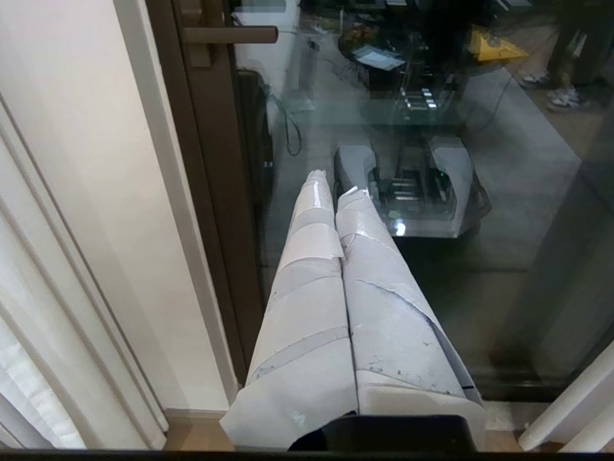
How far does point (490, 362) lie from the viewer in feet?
3.913

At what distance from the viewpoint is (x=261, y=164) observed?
2.429 feet

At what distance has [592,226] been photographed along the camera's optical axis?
81.6 cm

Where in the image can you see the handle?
[230, 34]

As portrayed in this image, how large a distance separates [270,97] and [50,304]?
0.477 meters

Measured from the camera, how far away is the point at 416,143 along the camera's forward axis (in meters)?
0.692

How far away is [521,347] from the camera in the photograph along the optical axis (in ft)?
3.740

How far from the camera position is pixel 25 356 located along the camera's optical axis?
632 millimetres

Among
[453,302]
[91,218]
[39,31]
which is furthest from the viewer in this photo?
[453,302]

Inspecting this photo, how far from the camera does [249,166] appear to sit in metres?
0.740

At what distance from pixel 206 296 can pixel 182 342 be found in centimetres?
14.3

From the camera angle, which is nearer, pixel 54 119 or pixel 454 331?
pixel 54 119

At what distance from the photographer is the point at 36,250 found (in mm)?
608

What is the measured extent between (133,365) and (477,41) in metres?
0.955

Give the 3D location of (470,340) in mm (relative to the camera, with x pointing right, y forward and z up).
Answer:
(436, 1115, -298)

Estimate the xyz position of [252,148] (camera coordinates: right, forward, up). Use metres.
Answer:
(-0.094, 0.717, 0.140)

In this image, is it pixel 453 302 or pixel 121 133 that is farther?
pixel 453 302

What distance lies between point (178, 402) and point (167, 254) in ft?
2.024
